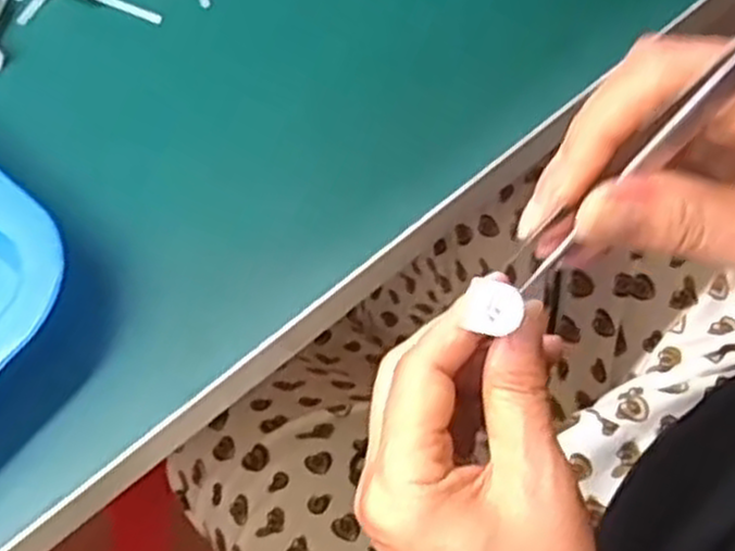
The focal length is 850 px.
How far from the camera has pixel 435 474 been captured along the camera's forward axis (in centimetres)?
25.0

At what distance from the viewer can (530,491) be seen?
248 millimetres

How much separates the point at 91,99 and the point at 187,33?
0.048 m

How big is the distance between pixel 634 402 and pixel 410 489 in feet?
0.839

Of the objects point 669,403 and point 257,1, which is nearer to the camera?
point 257,1

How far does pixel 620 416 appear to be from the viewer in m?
0.463

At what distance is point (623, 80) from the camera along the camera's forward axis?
21.7 centimetres

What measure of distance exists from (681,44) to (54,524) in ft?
0.820

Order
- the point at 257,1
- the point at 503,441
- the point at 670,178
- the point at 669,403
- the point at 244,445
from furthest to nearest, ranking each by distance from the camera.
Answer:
the point at 244,445
the point at 669,403
the point at 257,1
the point at 503,441
the point at 670,178

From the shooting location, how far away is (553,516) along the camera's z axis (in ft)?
0.804

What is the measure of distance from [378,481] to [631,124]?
0.125 m

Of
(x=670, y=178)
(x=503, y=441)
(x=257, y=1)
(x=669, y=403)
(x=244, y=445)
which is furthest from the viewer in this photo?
(x=244, y=445)

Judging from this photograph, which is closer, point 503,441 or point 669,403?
point 503,441

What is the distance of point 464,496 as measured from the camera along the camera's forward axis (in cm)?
24.9

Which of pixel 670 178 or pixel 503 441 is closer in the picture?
pixel 670 178

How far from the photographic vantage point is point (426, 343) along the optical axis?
0.876 ft

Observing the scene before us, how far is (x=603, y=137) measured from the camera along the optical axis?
8.61 inches

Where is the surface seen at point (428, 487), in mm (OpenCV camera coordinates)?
(19, 62, 248)

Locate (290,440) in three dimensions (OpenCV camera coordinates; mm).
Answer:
(-47, 105, 549)

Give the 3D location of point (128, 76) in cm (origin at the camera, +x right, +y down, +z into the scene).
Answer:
(-9.6, -8.1, 37.2)

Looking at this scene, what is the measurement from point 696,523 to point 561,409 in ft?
0.600

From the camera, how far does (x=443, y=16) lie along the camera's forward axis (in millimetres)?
353

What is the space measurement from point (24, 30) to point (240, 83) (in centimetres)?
9.7
